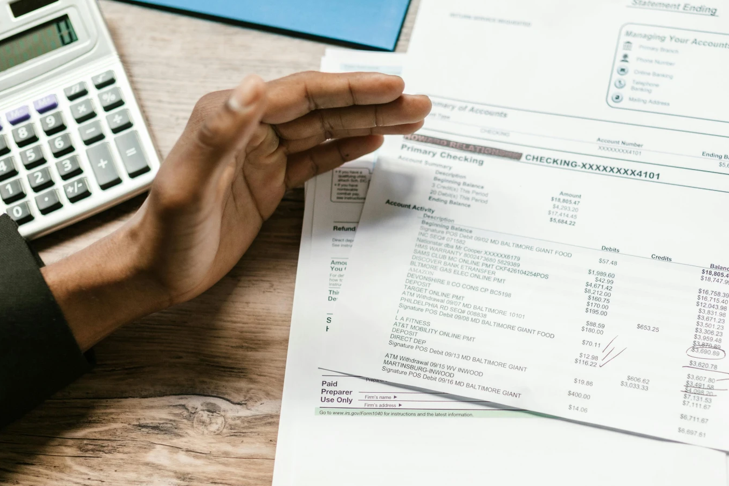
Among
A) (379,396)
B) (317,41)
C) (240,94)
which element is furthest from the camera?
(317,41)

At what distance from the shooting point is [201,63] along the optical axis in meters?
0.75

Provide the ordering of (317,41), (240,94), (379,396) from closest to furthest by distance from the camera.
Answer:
(240,94)
(379,396)
(317,41)

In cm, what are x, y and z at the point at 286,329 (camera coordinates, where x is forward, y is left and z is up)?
(65, 6, -7)

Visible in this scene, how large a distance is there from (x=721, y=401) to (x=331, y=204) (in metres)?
0.34

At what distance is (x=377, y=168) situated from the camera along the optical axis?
68cm

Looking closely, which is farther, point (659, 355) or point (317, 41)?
point (317, 41)

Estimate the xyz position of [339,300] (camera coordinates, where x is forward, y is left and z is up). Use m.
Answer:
(0.64, 0.02, -0.05)

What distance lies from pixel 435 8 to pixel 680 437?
1.35 ft

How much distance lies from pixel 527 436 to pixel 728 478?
5.7 inches

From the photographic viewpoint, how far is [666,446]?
555 millimetres

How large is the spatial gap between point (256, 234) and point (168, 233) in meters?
0.10

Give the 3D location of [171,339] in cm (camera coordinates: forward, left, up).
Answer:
(67, 15, -8)

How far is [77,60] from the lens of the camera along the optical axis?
2.43 feet

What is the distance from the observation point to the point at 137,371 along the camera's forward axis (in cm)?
67

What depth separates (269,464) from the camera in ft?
2.02

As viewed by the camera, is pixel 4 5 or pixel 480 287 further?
pixel 4 5

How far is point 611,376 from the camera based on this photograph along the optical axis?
0.57 metres

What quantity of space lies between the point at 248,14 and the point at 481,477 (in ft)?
1.50

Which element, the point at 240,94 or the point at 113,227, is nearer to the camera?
the point at 240,94

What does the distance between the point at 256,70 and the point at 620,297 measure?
1.23ft

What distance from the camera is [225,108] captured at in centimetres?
53

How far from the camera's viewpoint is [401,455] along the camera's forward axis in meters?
0.59
